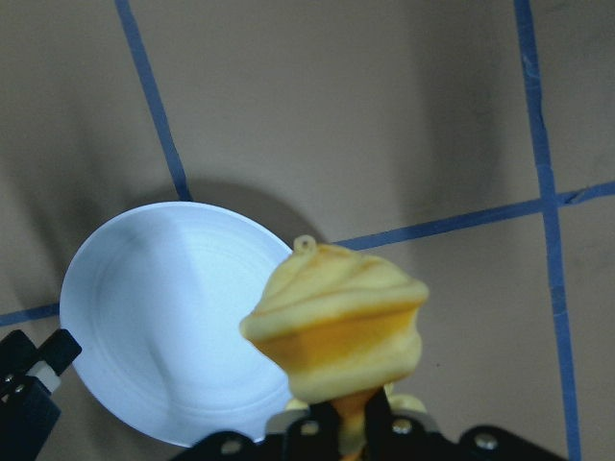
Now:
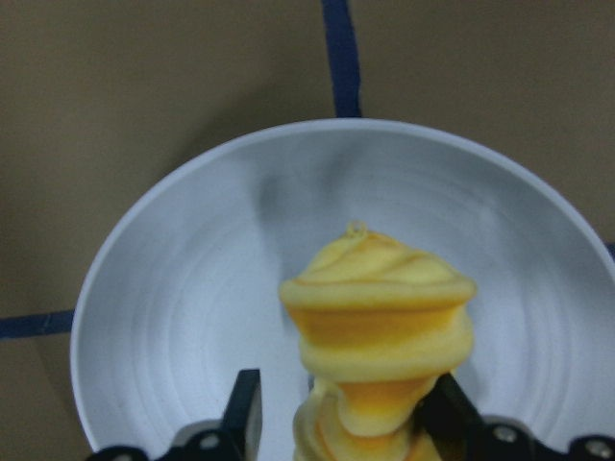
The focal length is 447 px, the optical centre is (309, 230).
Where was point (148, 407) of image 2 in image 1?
[105, 349]
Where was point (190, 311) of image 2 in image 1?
[122, 296]
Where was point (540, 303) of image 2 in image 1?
hidden
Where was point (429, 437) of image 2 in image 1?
moved
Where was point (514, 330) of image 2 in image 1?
hidden
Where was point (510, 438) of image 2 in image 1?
on the gripper
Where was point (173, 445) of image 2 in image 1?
on the gripper
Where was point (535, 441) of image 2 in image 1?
on the gripper
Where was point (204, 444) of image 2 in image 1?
on the gripper
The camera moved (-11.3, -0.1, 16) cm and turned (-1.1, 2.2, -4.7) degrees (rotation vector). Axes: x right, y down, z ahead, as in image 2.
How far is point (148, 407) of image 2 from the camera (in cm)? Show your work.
In image 1: (105, 349)
Lens distortion: small
With the camera's turn undone = (105, 349) rotated by (1.1, -2.2, 4.7) degrees = (76, 324)
Disparity in y = 324 - 407 = -83 px
Pixels from centre = 324 - 230 = 94 px
Depth = (focal length * move down - pixels from centre * move ahead) / disparity = (447 * (-0.1) - 94 * 16) / (-83) = (-44.7 - 1504) / (-83) = -1548.7 / (-83) = 18.7 cm
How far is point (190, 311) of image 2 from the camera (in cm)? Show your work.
In image 1: (122, 296)
Lens distortion: small
With the camera's turn undone = (122, 296) rotated by (1.1, -2.2, 4.7) degrees = (97, 272)
Disparity in x = 97 - 190 = -93 px
Pixels from centre = 97 - 309 = -212 px
Depth = (focal length * move right - pixels from centre * move ahead) / disparity = (447 * (-11.3) - (-212) * 16) / (-93) = (-5051.1 - (-3392)) / (-93) = -1659.1 / (-93) = 17.8 cm
